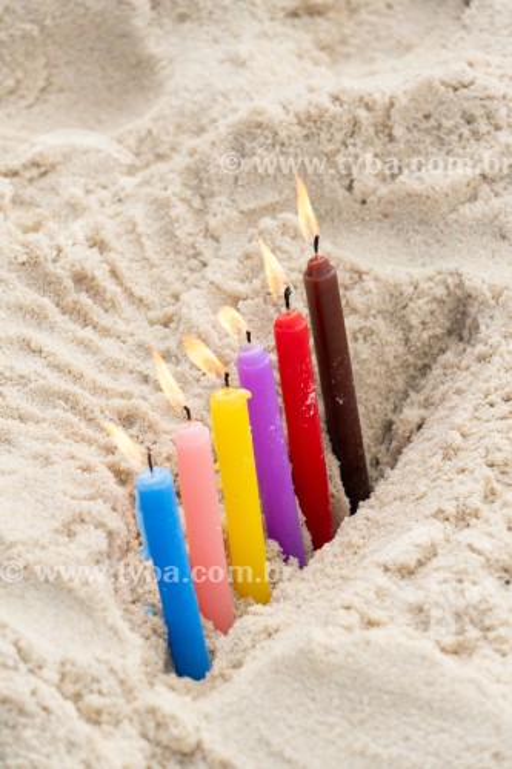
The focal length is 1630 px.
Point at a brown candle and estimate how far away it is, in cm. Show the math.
Location: (334, 362)
Edge pixels: (297, 177), (355, 509)
Apparent size = sqrt((355 - 297)^2 + (509 - 177)^2) = 337 px
Actual size: about 19.3 cm
Distance = focal length * actual size / apparent size = 1630 * 19.3 / 337 = 93.4 cm
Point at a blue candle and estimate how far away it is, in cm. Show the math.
Location: (171, 571)
Edge pixels: (149, 469), (197, 680)
Apparent size = sqrt((197 - 149)^2 + (680 - 469)^2) = 216 px
Actual size: about 10.8 cm
Distance = focal length * actual size / apparent size = 1630 * 10.8 / 216 = 81.5 cm
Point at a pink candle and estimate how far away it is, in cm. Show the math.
Location: (200, 508)
Edge pixels: (154, 348), (225, 631)
Apparent size = sqrt((225 - 154)^2 + (631 - 348)^2) = 292 px
Actual size: about 15.0 cm
Distance = focal length * actual size / apparent size = 1630 * 15.0 / 292 = 83.7 cm
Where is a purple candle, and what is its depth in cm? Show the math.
Location: (271, 452)
Edge pixels: (251, 345), (300, 565)
Apparent size = sqrt((300 - 251)^2 + (565 - 345)^2) = 225 px
Actual size: about 12.3 cm
Distance = focal length * actual size / apparent size = 1630 * 12.3 / 225 = 89.1 cm
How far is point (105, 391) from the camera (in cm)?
95.4
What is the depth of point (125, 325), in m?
1.004
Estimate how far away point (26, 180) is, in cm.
113.4
